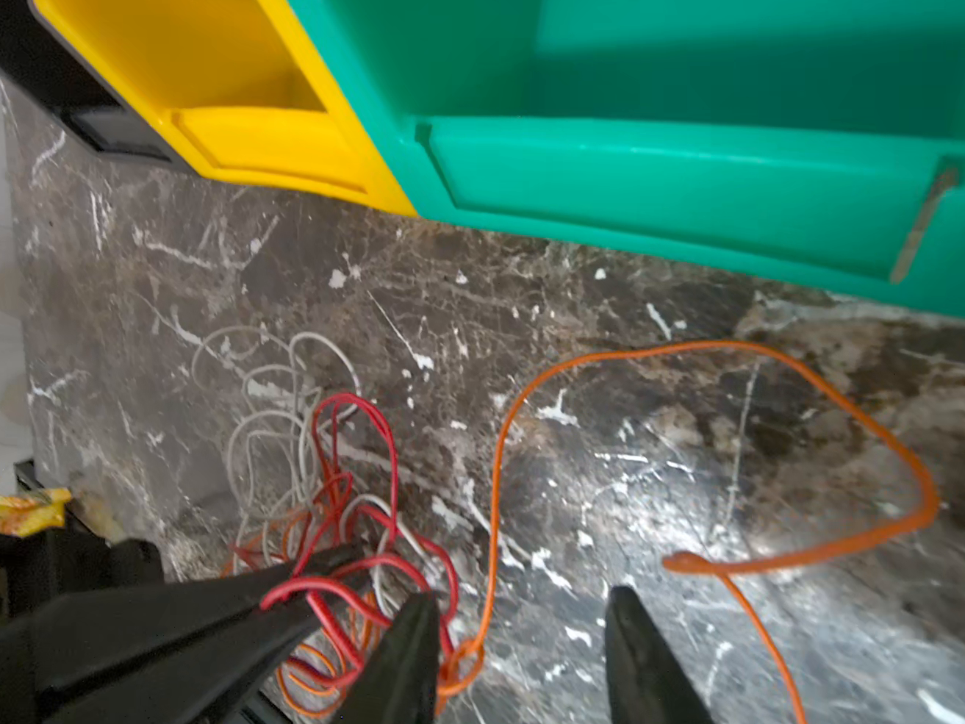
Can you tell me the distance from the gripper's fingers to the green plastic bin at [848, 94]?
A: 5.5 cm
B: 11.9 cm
B
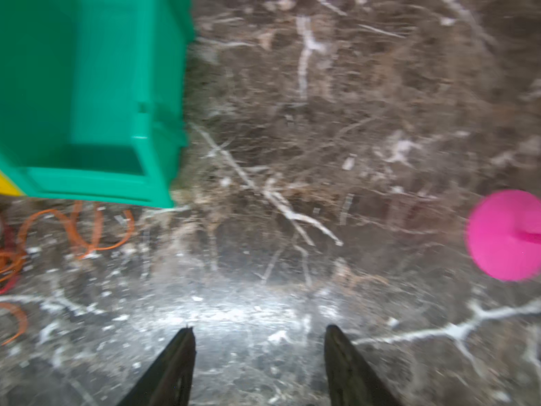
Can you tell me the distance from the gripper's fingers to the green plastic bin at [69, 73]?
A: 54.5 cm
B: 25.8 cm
B
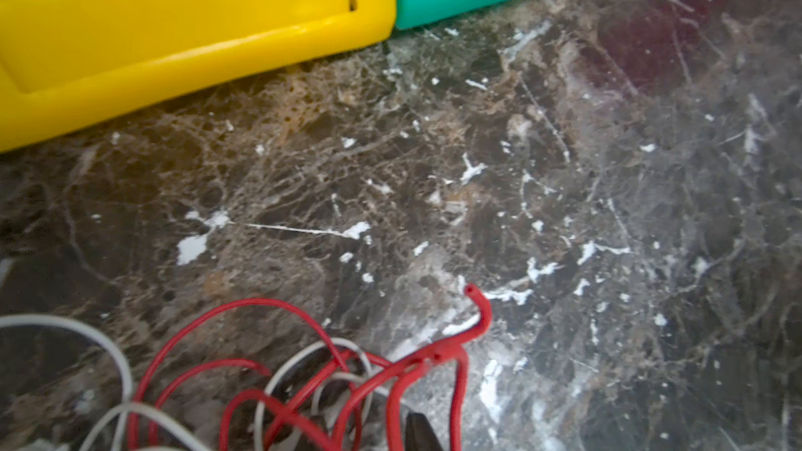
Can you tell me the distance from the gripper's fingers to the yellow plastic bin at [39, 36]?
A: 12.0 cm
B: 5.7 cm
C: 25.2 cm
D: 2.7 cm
A
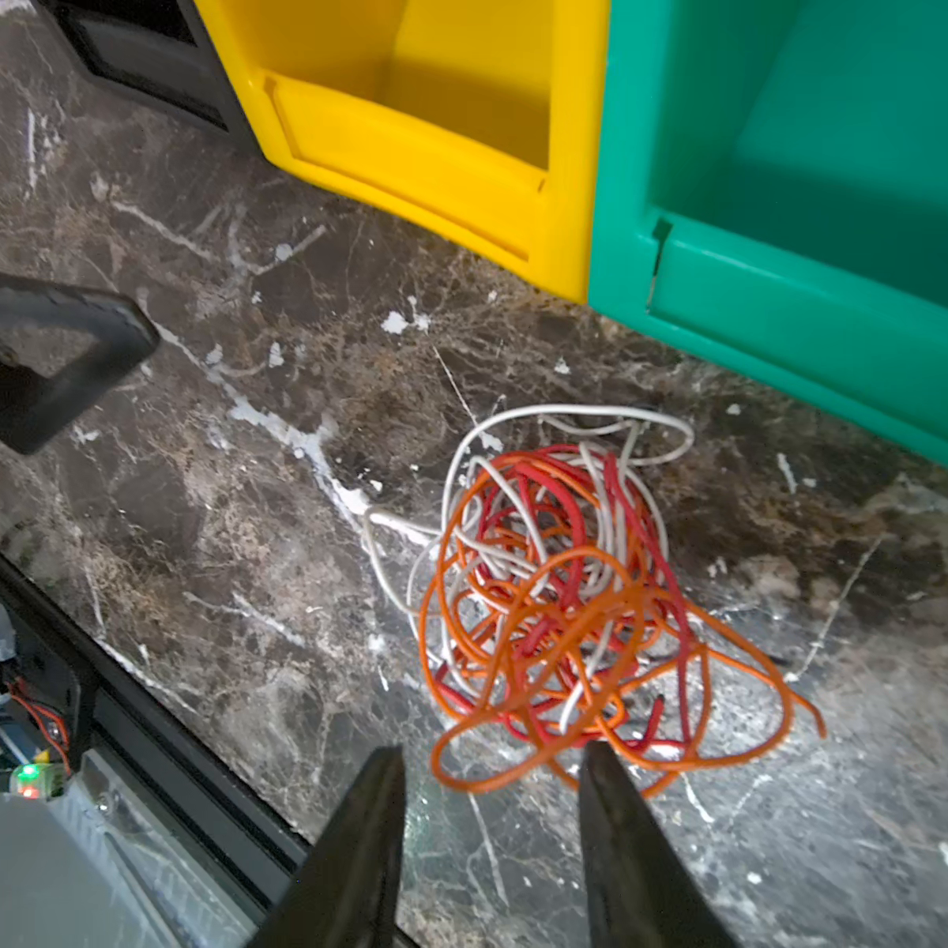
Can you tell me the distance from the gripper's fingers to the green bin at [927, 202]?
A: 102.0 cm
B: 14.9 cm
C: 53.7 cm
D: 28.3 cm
B
